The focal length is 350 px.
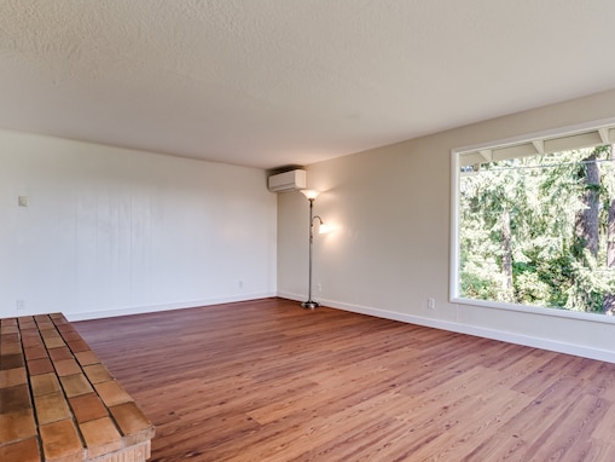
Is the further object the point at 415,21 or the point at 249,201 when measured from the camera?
the point at 249,201

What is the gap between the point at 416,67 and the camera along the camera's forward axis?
103 inches

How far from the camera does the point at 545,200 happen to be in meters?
3.51

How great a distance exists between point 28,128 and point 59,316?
248 centimetres

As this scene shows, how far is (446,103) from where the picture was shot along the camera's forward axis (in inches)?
130

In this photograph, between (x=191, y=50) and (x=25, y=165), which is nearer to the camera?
(x=191, y=50)

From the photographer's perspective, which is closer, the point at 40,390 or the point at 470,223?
the point at 40,390

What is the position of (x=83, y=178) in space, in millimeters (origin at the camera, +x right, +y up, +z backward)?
(-2907, 680, -4833)

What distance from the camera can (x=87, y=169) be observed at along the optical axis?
16.0 feet

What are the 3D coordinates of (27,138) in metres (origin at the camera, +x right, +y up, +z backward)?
(-3.35, 1.10, -4.49)

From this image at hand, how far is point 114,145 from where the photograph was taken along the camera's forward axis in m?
4.99

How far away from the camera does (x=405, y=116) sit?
367 centimetres

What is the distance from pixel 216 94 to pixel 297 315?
3.07m

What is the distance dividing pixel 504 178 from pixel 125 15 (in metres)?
3.75

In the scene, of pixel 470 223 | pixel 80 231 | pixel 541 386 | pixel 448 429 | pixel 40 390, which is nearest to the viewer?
pixel 40 390

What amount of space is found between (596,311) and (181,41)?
408 centimetres

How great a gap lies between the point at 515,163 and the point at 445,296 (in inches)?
66.6

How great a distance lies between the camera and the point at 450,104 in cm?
332

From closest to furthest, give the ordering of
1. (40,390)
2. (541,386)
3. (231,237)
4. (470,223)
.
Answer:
(40,390)
(541,386)
(470,223)
(231,237)

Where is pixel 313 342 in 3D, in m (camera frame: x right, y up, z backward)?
(0.07, -1.18, -3.66)

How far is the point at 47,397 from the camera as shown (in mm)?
1520

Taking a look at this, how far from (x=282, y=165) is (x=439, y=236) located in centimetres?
309

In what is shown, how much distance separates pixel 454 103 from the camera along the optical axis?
3285 mm
